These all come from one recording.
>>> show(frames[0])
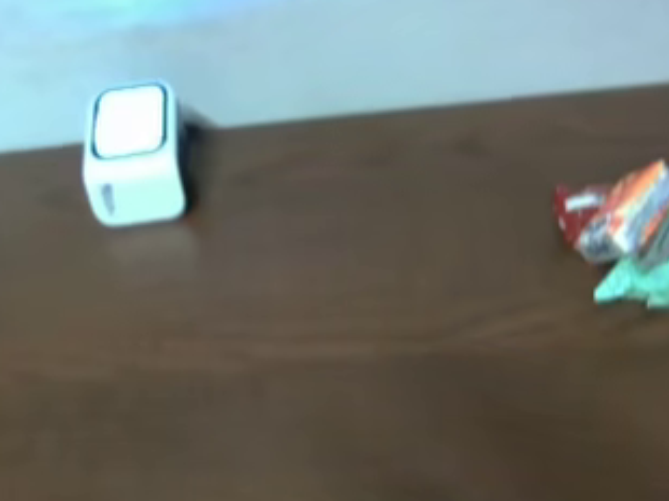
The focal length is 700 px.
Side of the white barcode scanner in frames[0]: left.
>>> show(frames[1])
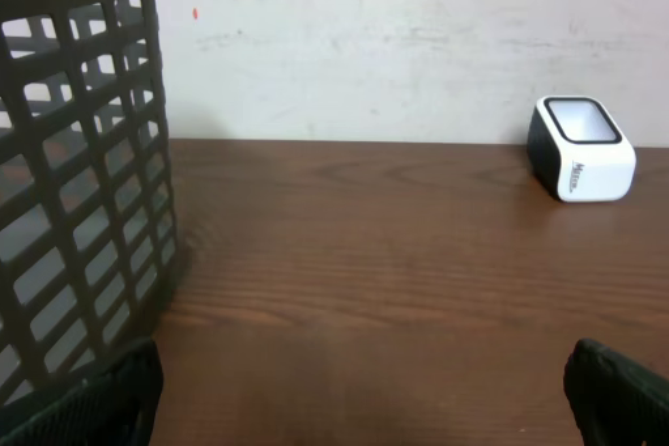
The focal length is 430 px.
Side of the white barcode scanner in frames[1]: right.
